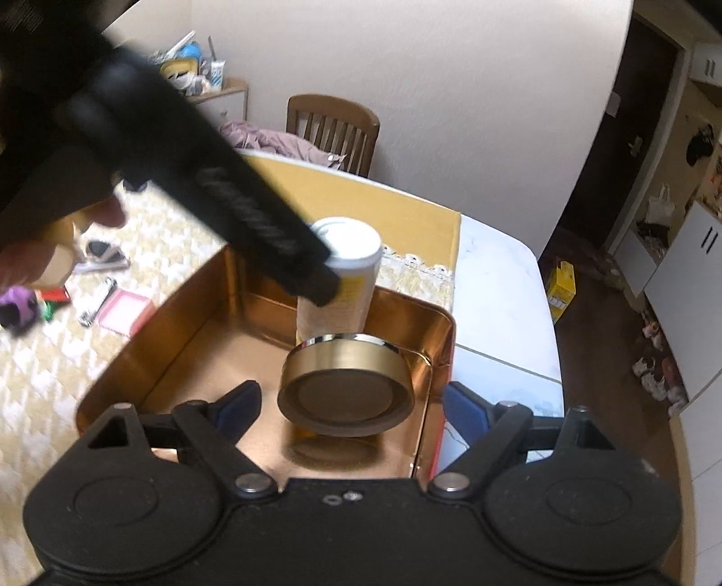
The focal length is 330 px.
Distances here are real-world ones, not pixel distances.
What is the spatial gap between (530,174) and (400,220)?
2.831ft

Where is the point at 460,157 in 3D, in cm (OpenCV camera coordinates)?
(37.5, -52.7, 105.6)

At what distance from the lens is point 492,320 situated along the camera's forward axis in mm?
337

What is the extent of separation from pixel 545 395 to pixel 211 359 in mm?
298

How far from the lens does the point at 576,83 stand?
0.729 metres

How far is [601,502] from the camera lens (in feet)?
0.136

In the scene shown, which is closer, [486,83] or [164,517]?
[164,517]

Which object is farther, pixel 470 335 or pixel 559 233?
pixel 559 233

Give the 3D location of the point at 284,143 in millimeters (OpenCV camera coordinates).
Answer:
(-231, -548, 1011)

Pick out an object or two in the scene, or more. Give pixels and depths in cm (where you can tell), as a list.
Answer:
- wooden chair (334, 128): 108.1 cm
- bottle (345, 284)
- dark lid (345, 390): 11.6 cm
- tray (181, 334): 22.3 cm

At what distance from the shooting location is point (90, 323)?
0.793ft

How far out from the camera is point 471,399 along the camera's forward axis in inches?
4.34

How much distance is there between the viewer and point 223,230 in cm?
7.8

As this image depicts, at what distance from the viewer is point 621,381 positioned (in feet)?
4.334

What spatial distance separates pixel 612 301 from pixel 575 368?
979 millimetres

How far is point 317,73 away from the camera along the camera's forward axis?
100.0cm

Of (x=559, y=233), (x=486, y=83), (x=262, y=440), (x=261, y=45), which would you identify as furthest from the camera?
(x=559, y=233)
